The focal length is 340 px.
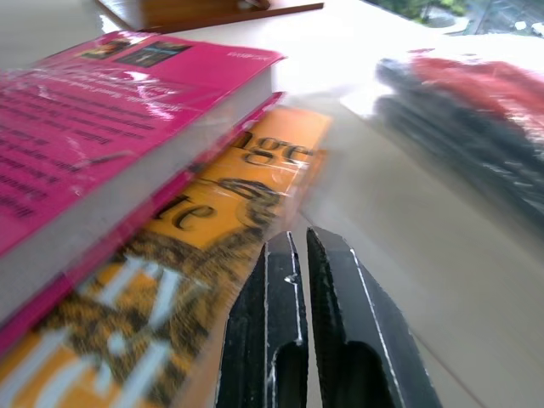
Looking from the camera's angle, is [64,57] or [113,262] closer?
[113,262]

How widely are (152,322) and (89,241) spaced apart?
40 mm

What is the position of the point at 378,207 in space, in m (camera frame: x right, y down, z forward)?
(0.063, 0.002, 0.190)

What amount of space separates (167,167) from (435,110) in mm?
187

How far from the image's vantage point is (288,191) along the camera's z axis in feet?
0.547

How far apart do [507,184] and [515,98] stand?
54 millimetres

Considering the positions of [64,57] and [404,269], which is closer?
[404,269]

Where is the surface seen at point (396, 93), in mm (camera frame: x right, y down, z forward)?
(101, -88, 262)

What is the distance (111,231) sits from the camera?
13.2 cm

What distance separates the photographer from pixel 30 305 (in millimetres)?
110

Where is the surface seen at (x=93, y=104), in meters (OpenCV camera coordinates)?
(-0.088, -0.051, 0.167)

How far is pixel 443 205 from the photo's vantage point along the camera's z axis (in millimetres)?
192

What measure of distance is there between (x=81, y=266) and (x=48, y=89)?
4.53 inches

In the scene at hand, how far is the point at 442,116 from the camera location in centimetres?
22.7

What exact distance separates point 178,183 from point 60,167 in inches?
1.91

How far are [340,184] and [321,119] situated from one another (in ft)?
0.157

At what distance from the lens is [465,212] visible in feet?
0.619

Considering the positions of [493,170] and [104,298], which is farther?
[493,170]

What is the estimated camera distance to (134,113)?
0.519 feet

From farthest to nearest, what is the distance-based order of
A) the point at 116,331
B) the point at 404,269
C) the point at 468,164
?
the point at 468,164
the point at 404,269
the point at 116,331

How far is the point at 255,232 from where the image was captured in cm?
14.4

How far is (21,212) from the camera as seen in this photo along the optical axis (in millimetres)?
108

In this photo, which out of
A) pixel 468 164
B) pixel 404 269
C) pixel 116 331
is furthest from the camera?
pixel 468 164
